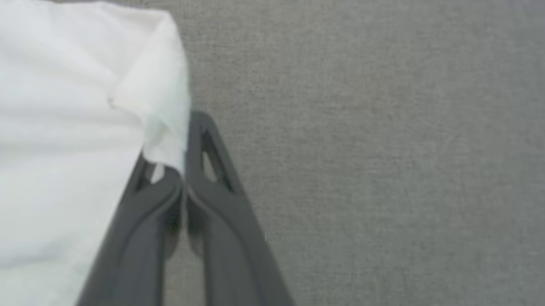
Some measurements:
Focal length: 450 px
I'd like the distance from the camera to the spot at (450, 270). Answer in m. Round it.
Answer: Around 0.26 meters.
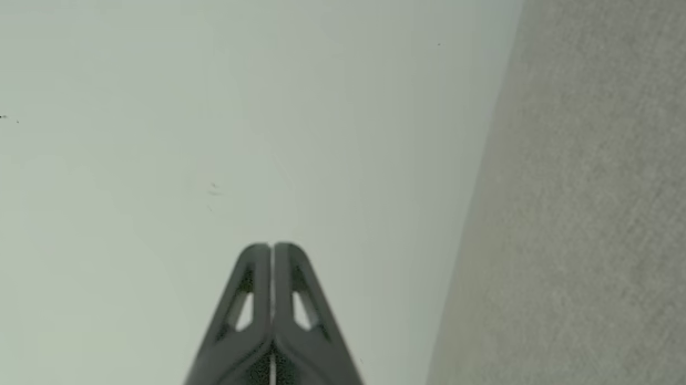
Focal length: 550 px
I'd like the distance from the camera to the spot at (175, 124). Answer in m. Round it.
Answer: Around 0.59 meters.
